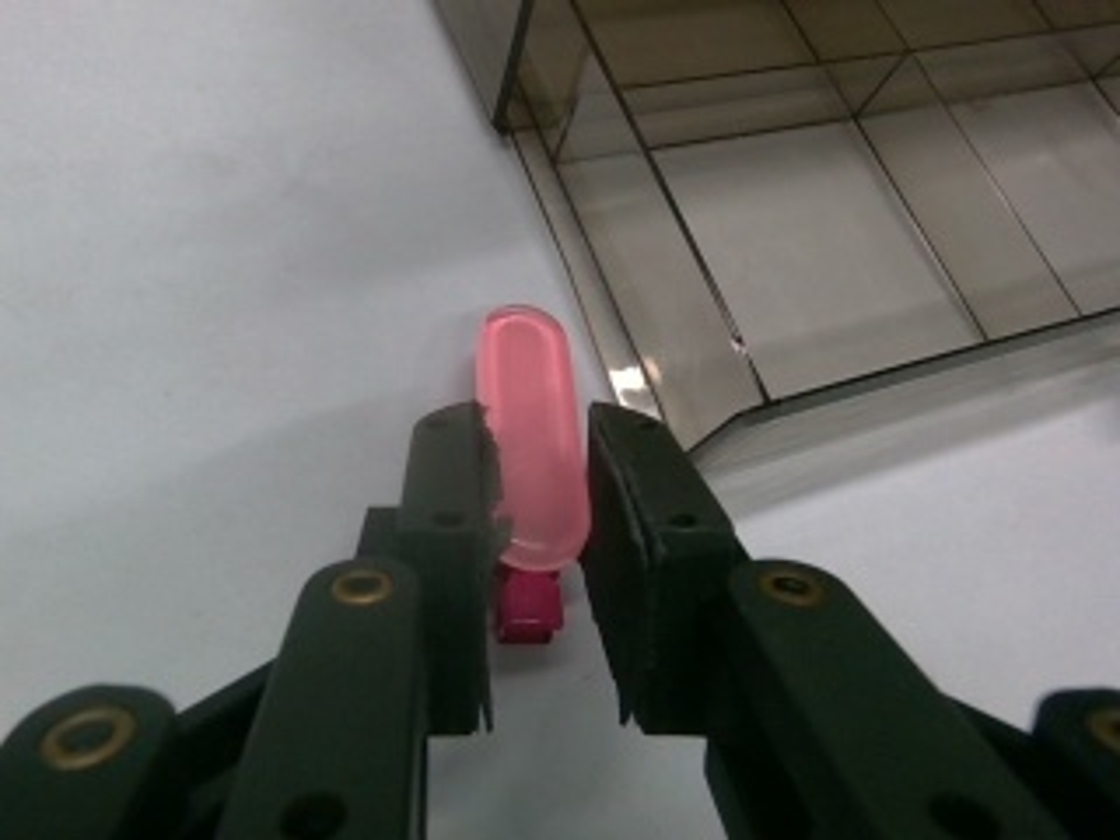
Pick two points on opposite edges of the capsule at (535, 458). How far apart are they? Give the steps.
Real span: about 4.5 cm
Endpoints: (522, 305), (551, 639)
Span in pixels = sqrt((551 - 522)^2 + (639 - 305)^2) = 335 px
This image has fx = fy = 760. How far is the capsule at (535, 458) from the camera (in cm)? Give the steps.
Depth = focal length * real span / span in pixels = 760 * 4.5 / 335 = 10.2 cm
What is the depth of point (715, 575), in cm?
7.3
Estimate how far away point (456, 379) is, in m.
0.129
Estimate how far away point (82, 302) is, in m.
0.125
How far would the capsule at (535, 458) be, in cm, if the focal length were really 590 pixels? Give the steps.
Depth = focal length * real span / span in pixels = 590 * 4.5 / 335 = 7.9 cm
